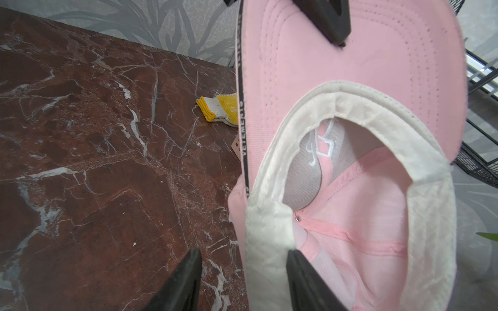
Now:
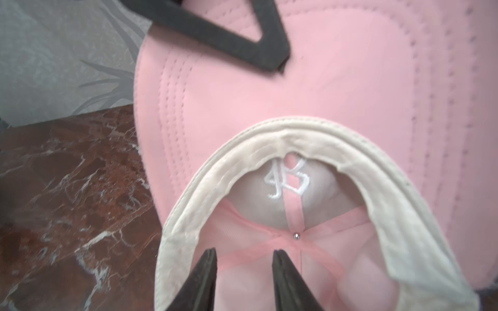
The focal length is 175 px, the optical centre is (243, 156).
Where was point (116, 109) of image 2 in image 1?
[108, 38]
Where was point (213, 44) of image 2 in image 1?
moved
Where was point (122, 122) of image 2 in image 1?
[111, 55]
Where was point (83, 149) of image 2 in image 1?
[55, 64]
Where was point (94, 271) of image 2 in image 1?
[40, 209]
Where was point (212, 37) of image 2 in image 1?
moved
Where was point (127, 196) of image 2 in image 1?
[101, 137]
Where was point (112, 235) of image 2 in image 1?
[73, 174]
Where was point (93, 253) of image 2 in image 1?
[43, 188]
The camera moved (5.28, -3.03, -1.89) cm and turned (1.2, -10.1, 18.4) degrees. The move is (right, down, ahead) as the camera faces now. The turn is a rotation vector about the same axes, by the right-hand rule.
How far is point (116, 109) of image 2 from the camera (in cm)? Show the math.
Match in image 1: (108, 38)
Lens distortion: small, but non-square pixels can throw off triangulation
Depth by eye ≈ 54.7 cm
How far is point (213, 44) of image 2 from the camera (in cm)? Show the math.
Match in image 1: it moved, so can't triangulate
Depth by eye ≈ 8.7 cm
